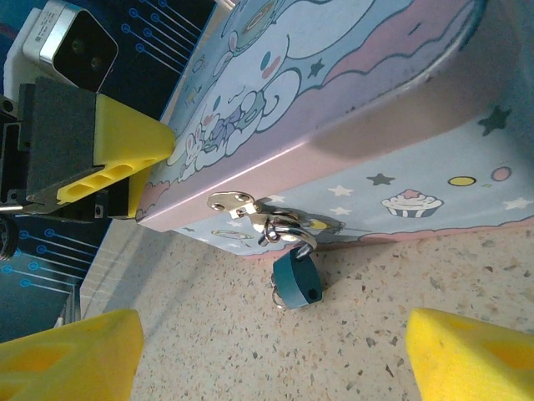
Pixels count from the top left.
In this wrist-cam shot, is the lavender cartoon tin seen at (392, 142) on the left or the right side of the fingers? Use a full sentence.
Relative to the gripper, the lavender cartoon tin seen at (392, 142) is on the right.

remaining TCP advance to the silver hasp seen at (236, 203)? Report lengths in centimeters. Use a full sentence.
The approach depth from the fingertips to the silver hasp seen at (236, 203) is about 3.9cm.

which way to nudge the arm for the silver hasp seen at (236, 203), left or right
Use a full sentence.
To reach the silver hasp seen at (236, 203), the hand has to go left.

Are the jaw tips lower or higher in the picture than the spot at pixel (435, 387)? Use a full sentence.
The jaw tips are higher in the picture.

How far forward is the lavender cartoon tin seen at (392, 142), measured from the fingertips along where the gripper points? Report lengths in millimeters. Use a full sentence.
Counting only the direction the gripper points, the lavender cartoon tin seen at (392, 142) is ahead of the jaw tips by 5mm.

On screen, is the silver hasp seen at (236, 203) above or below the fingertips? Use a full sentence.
The silver hasp seen at (236, 203) appears above the fingertips in the image.

